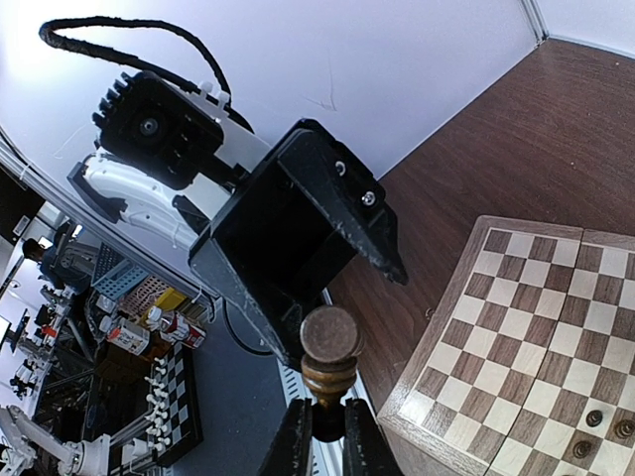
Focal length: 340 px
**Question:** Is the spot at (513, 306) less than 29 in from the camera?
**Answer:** yep

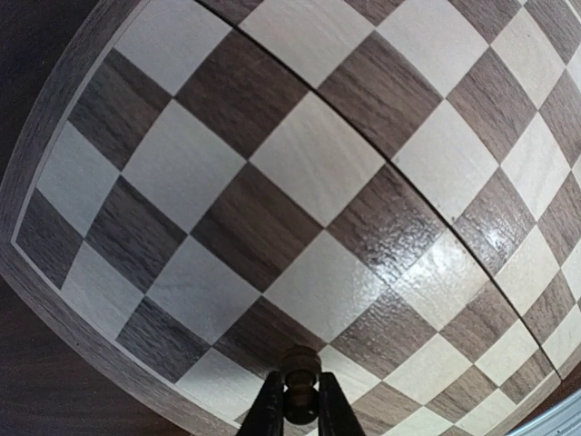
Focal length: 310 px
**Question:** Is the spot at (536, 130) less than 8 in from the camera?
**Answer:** yep

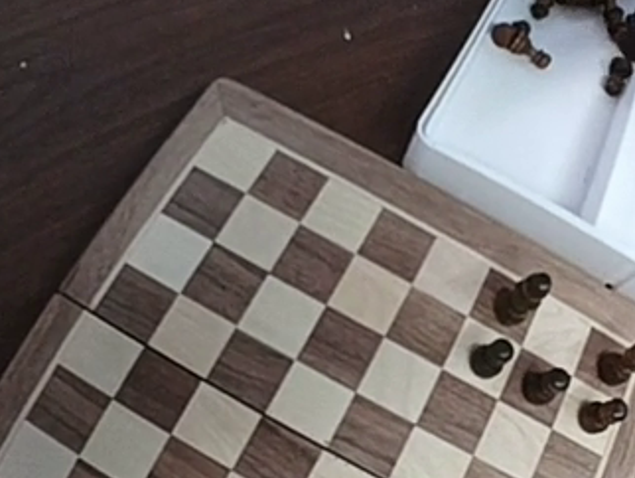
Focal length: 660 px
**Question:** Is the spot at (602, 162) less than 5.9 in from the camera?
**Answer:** nope

